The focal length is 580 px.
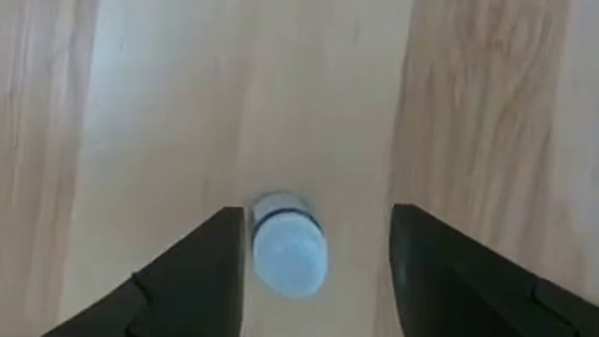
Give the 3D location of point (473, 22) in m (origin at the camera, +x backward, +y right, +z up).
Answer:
(-0.167, 0.050, 0.042)

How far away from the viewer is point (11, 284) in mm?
161

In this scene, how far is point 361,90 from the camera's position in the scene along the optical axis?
16.6 centimetres

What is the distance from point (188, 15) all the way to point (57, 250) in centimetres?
7.6

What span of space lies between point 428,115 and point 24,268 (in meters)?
0.124

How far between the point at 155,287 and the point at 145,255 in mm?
97

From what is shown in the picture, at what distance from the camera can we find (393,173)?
0.170 metres

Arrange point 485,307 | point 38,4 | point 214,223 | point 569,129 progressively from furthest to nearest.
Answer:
point 569,129, point 38,4, point 214,223, point 485,307

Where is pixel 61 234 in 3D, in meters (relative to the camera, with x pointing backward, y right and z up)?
(-0.161, -0.067, -0.019)

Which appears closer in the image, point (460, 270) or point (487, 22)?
point (460, 270)

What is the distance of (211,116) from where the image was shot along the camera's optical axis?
0.530ft

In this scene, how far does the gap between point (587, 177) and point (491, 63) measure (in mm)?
46

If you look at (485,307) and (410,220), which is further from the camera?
(410,220)

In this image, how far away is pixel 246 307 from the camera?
17.1cm

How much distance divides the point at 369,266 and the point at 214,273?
0.102 m

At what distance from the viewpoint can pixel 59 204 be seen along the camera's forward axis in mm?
160

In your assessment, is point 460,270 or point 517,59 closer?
point 460,270

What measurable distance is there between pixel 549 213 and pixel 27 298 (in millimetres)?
155

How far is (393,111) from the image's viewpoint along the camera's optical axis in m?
0.168

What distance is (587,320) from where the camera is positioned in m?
0.067

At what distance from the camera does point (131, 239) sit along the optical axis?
16.4cm

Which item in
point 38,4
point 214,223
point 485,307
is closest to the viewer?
point 485,307

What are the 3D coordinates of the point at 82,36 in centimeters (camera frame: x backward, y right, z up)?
(-15.4, -6.0, 3.6)
